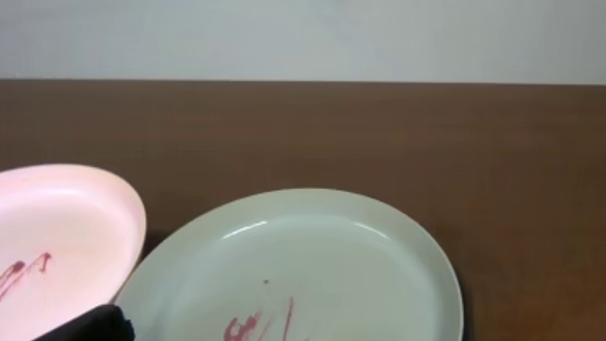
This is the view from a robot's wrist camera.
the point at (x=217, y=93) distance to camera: 63.9 cm
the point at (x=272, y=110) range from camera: 58.7 cm
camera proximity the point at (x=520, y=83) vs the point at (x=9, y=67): the point at (x=520, y=83)
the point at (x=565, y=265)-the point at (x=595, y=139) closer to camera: the point at (x=565, y=265)
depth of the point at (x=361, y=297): 32.6 cm
